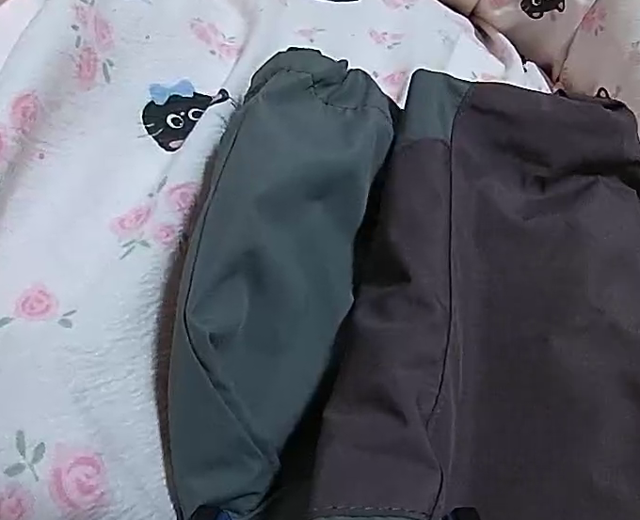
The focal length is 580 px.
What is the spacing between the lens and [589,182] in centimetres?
16.9

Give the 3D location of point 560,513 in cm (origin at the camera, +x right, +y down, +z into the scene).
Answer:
(5.6, 5.6, 11.5)

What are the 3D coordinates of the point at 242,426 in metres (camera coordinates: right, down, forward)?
(-0.015, 0.031, 0.104)

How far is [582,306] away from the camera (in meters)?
0.143

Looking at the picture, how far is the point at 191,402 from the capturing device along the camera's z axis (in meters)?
0.104

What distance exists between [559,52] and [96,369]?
13.99 inches

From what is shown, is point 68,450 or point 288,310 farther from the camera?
point 288,310

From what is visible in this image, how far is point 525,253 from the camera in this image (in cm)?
15.0

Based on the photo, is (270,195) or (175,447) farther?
(270,195)

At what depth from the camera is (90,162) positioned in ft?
0.448

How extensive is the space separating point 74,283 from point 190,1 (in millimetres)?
161

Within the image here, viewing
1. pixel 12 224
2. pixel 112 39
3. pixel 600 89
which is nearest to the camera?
pixel 12 224

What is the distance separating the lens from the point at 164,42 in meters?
0.190

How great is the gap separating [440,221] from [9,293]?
10.0 cm

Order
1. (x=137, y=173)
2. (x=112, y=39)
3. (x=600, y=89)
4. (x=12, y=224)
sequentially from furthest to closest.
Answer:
(x=600, y=89) > (x=112, y=39) > (x=137, y=173) > (x=12, y=224)

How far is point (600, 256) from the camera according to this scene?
0.152m

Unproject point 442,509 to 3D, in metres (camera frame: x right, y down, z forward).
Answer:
(0.026, 0.051, 0.110)

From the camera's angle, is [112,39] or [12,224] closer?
[12,224]

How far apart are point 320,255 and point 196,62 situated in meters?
0.102

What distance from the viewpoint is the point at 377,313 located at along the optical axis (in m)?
0.125

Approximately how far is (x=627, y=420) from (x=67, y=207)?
146 mm

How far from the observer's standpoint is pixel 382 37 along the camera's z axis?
281 mm

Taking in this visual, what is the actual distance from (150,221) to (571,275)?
4.32 inches
